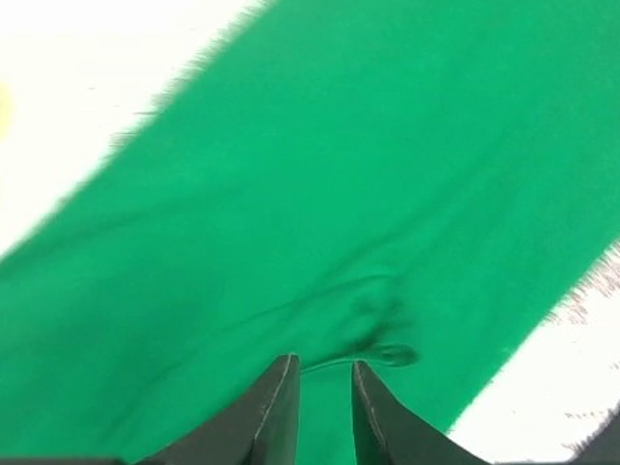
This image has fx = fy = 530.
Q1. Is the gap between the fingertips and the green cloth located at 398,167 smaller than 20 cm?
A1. Yes

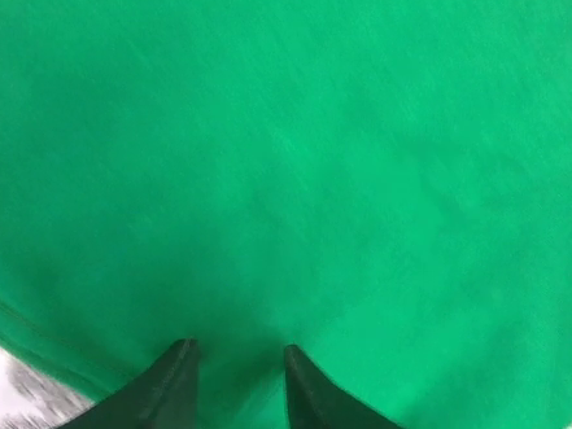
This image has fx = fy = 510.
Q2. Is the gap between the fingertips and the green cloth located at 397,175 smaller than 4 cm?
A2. No

